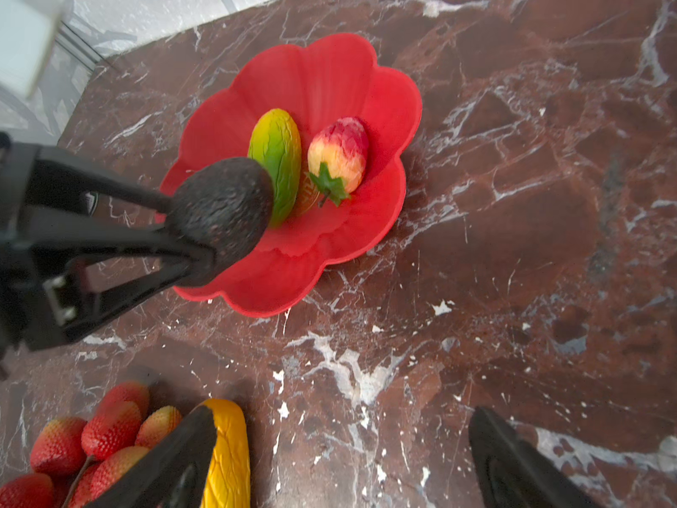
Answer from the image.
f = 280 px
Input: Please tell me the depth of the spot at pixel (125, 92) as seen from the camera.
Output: About 0.502 metres
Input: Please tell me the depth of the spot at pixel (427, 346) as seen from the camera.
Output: About 0.203 metres
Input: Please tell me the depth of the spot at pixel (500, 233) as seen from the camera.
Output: About 0.209 metres
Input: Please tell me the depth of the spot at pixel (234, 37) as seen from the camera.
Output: About 0.430 metres
